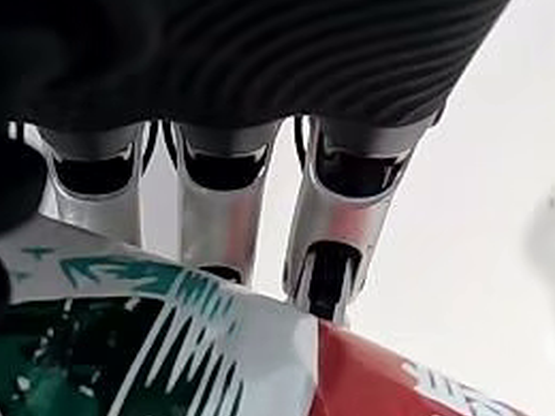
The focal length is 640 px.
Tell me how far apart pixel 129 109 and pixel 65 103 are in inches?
0.67

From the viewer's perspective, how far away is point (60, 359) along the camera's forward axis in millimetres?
80

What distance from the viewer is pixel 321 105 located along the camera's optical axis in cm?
8.4

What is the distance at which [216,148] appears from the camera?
11.6cm

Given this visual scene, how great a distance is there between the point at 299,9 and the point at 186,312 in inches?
1.69

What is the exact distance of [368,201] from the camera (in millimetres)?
126

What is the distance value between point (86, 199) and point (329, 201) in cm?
4.7

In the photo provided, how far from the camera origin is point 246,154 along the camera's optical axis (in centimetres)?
12.4

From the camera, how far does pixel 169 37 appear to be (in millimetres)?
66

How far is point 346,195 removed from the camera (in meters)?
0.12

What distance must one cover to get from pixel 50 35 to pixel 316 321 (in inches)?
2.47

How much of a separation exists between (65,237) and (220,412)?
38 mm

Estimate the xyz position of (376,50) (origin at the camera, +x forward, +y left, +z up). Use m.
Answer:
(0.075, -0.010, 0.016)

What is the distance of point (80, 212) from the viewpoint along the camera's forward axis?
0.421 ft

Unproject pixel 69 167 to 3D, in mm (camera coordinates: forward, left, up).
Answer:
(121, 39, 8)

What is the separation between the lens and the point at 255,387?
0.09 meters

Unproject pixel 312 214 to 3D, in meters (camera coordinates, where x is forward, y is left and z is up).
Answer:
(0.135, -0.007, -0.002)

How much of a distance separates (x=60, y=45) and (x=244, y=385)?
5.1cm
